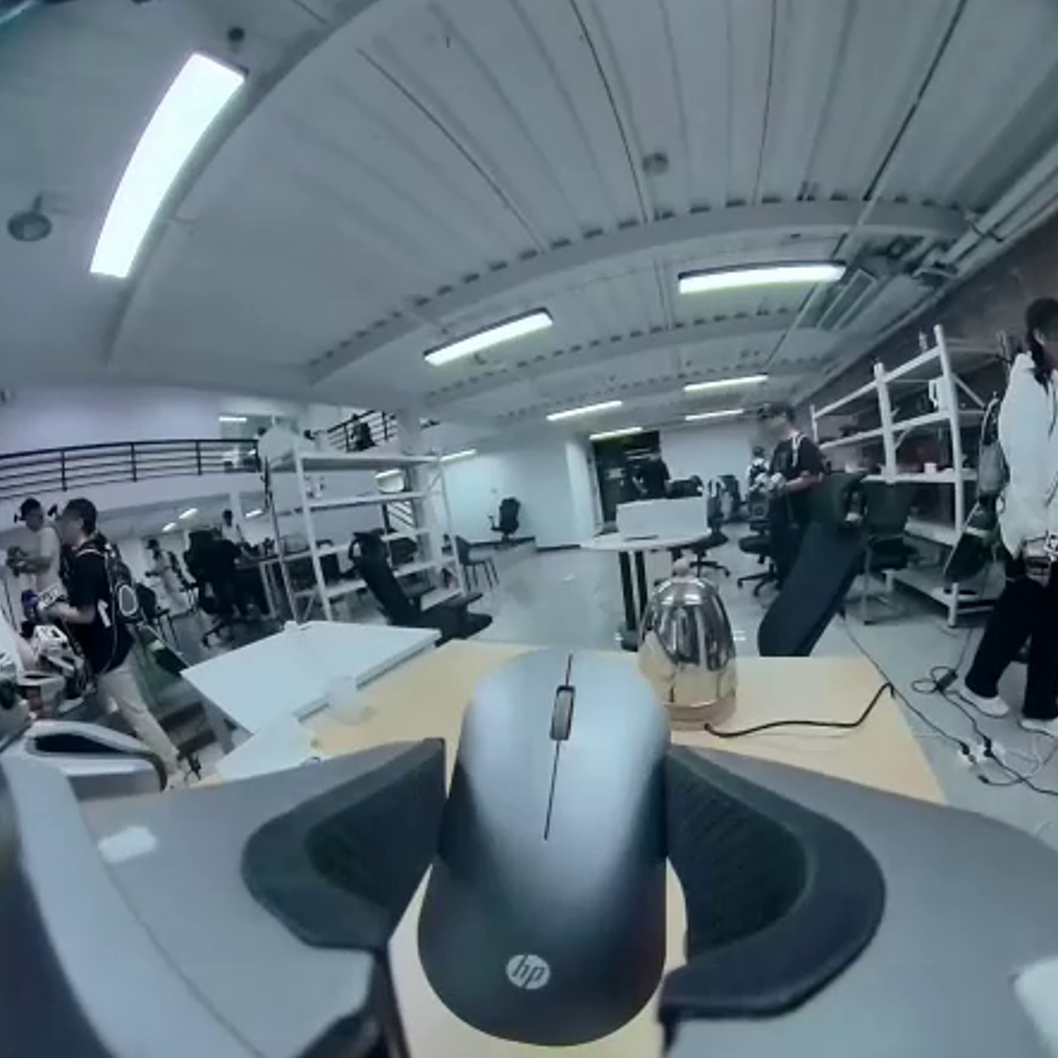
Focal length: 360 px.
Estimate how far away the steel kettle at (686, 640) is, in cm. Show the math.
True size ≈ 22.7 cm
Edge pixels: (686, 564), (686, 720)
Apparent size = 720 - 564 = 156 px
Distance from the camera = focal length · true size / apparent size = 360 · 22.7 / 156 = 52.4 cm
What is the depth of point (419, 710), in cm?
65.2
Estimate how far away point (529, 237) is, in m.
1.882
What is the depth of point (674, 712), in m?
0.492
